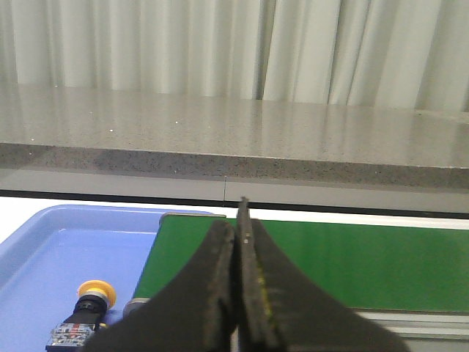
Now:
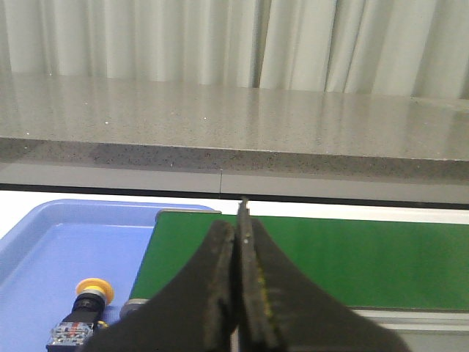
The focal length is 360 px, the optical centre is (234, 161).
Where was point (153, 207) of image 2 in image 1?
[157, 212]
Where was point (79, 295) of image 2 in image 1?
[81, 297]
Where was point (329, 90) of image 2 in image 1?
[332, 102]
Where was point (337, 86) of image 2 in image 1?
[340, 98]
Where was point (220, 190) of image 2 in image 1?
[224, 198]
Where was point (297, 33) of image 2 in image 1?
[300, 46]
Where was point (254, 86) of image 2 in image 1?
[258, 98]
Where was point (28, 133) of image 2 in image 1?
[33, 139]
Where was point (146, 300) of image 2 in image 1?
[147, 299]
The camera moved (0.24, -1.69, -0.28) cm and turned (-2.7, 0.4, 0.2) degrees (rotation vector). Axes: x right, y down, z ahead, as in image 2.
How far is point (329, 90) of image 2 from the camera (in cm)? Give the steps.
In image 1: (332, 102)
Lens distortion: small
Corrected for the turn = (332, 102) rotated by (2.7, -0.4, -0.2) degrees = (330, 84)
Disparity in y = 84 - 90 = -6 px, too small to triangulate
Depth: about 115.7 cm
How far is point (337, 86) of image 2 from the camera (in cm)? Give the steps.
In image 1: (340, 98)
Lens distortion: small
Corrected for the turn = (340, 98) rotated by (2.7, -0.4, -0.2) degrees = (338, 80)
Disparity in y = 80 - 86 = -6 px, too small to triangulate
Depth: about 113.8 cm
